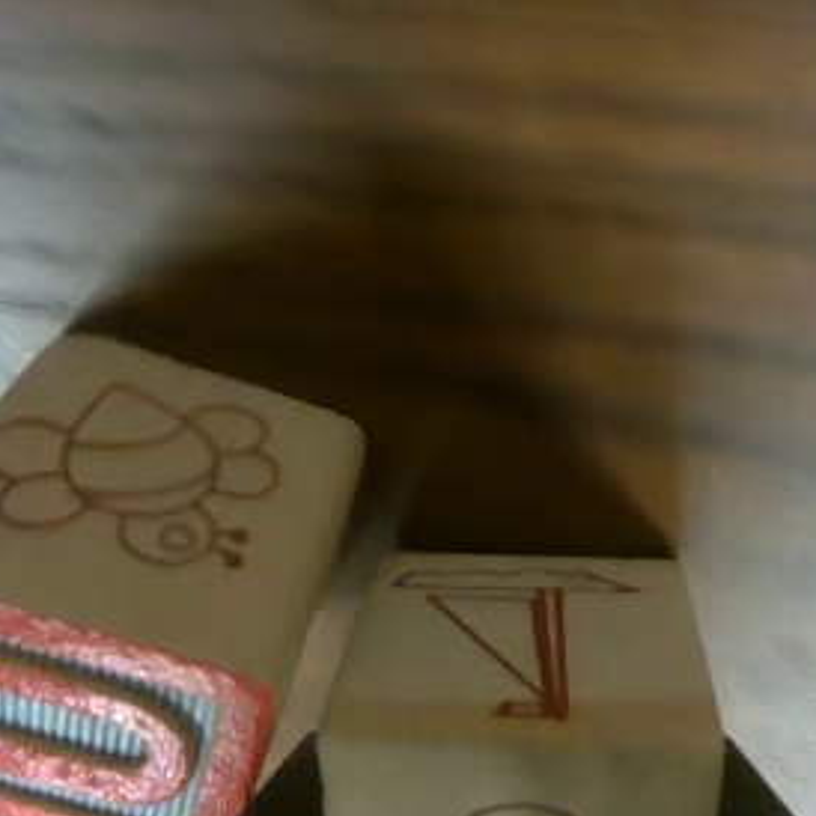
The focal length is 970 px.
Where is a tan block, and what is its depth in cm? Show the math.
Pixel: (525, 748)
Edges: (323, 760), (719, 760)
Size in pixels = 719 - 323 = 396 px
Physical size ≈ 2.9 cm
Depth = focal length · physical size / size in pixels = 970 · 2.9 / 396 = 7.1 cm
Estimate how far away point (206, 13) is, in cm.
6.9
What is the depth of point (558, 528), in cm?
9.6
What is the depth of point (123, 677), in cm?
6.8
